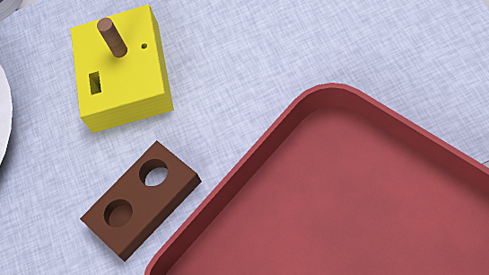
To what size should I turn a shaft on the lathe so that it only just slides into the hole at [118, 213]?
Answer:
1.9 cm
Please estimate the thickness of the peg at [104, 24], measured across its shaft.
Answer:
1.0 cm
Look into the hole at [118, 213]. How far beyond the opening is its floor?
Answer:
0.9 cm
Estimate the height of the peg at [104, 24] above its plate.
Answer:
2.9 cm
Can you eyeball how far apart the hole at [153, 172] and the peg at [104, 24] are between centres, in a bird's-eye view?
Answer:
9.0 cm
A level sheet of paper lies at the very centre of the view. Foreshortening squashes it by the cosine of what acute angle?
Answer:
30 degrees
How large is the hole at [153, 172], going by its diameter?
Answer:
1.9 cm
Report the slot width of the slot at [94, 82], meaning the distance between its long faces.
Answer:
0.7 cm
